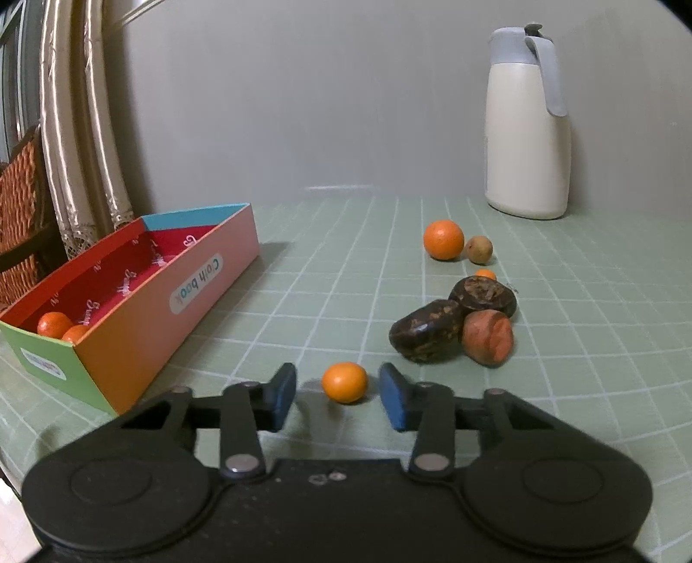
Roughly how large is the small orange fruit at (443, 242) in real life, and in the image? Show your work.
Physical size ≈ 3.8 cm
Opposite edges: (443, 219), (443, 260)
Apparent size = 260 - 219 = 41 px
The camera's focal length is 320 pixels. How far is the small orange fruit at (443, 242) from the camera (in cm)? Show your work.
Depth = focal length · physical size / apparent size = 320 · 3.8 / 41 = 29.7 cm
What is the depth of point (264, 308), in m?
0.255
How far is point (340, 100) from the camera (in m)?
0.485
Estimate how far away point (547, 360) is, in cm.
16.6
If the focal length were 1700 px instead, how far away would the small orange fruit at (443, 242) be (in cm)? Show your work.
Depth = focal length · physical size / apparent size = 1700 · 3.8 / 41 = 157.6 cm
